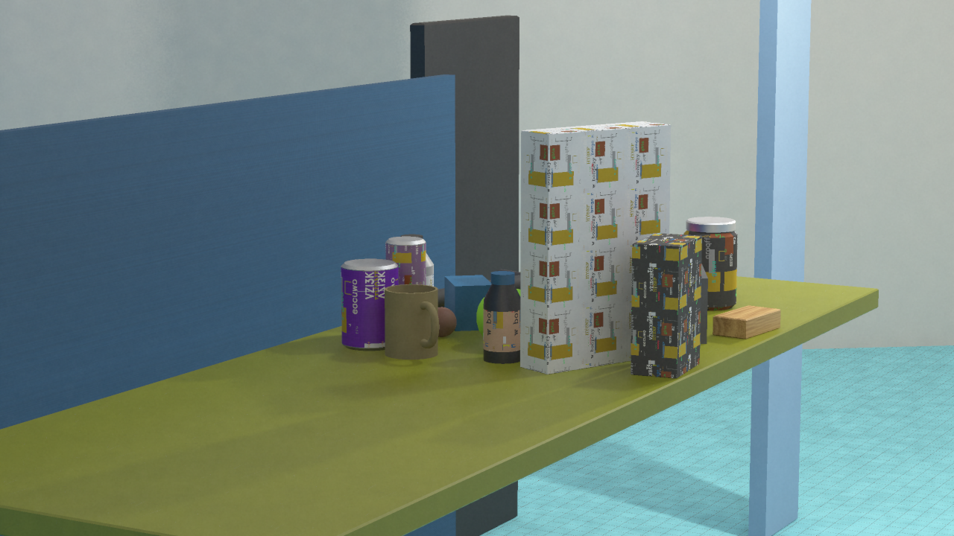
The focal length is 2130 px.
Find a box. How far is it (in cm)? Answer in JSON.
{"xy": [586, 237], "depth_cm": 260.9}
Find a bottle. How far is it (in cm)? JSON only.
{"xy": [501, 320], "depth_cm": 265.5}
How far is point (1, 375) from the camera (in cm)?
261.3
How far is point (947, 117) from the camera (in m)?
6.53
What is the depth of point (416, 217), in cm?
345.4
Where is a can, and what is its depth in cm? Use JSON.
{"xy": [365, 302], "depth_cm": 272.9}
